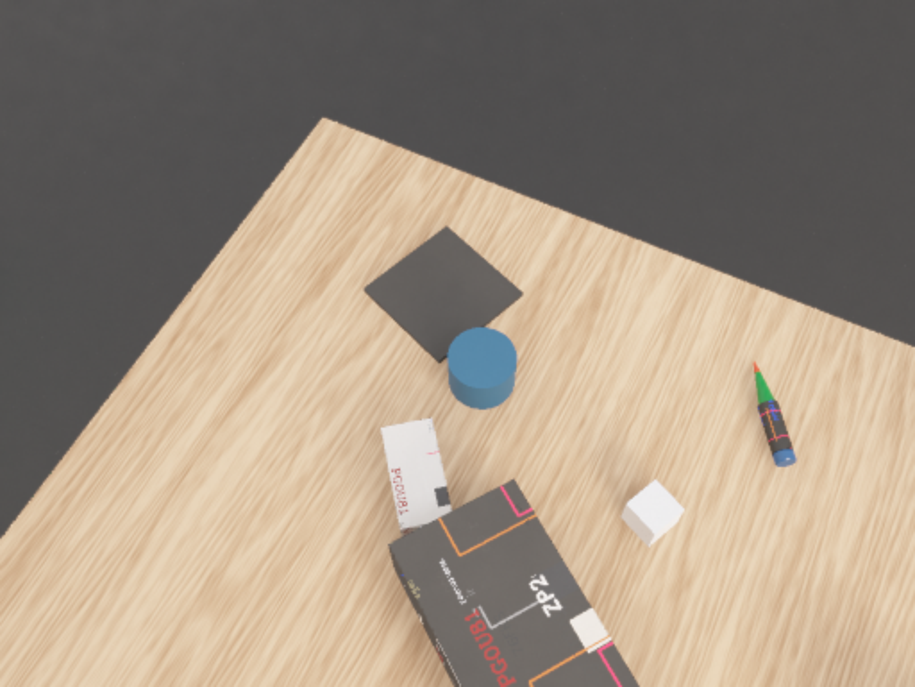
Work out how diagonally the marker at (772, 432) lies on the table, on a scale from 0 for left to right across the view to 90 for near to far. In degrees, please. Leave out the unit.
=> 83
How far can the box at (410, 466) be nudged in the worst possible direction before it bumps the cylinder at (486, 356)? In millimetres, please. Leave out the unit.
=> 33
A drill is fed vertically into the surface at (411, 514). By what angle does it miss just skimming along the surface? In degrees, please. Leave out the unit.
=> 90
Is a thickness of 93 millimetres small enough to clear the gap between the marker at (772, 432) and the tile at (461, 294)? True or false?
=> True
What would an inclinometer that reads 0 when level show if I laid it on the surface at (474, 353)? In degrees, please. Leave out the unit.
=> 0
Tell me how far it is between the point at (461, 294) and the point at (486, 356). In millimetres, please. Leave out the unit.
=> 88
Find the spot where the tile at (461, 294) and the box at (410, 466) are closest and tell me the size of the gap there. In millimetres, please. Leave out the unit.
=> 60
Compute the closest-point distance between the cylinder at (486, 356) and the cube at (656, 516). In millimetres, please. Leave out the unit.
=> 131
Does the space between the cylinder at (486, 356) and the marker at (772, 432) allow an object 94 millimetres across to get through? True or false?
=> True
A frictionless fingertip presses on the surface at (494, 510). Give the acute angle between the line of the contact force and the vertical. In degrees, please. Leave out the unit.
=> 0
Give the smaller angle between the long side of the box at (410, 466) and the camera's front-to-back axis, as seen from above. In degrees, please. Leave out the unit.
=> 11
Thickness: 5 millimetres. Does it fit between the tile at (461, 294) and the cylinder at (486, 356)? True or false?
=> True
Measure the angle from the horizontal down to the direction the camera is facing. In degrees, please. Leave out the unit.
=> 60
